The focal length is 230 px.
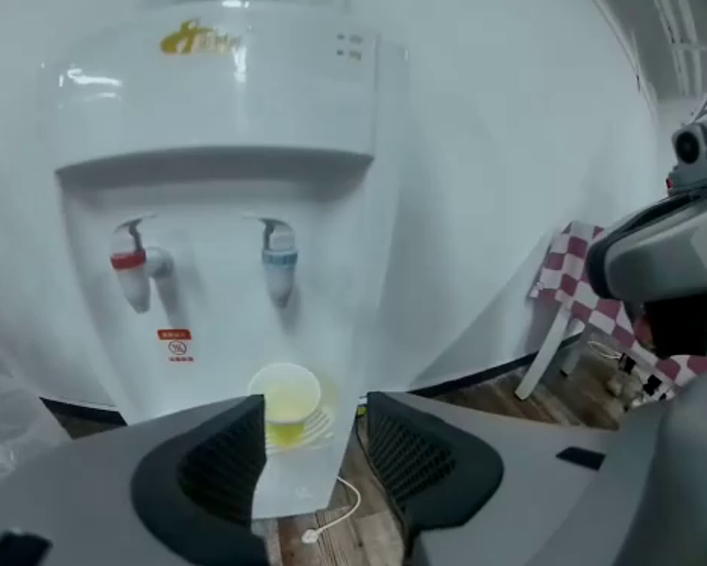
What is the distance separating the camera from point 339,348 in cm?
21.6

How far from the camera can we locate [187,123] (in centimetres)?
9.1

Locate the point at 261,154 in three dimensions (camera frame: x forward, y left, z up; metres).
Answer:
(0.120, 0.053, 0.079)

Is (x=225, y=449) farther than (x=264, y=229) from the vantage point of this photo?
No

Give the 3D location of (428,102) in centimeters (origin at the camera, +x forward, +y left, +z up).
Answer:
(39.8, -16.5, 36.5)

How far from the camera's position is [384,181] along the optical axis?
0.512 feet

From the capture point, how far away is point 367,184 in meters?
0.154

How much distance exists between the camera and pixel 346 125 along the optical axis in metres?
0.127

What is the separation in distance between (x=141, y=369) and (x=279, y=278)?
0.166 meters

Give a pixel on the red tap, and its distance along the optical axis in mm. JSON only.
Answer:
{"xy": [137, 258], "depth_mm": 103}

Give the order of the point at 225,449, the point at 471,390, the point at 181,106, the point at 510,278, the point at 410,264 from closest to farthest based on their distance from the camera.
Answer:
the point at 225,449 → the point at 181,106 → the point at 410,264 → the point at 510,278 → the point at 471,390

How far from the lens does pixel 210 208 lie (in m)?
0.125

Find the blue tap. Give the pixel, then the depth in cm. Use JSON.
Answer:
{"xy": [278, 249], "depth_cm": 13.6}

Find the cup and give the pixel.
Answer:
(287, 404)

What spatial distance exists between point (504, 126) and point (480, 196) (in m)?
0.202

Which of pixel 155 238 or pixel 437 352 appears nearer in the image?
pixel 155 238

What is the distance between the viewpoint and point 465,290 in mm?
639

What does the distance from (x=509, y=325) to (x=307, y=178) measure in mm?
963

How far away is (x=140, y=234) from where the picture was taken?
0.109 metres

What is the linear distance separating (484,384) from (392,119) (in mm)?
1069
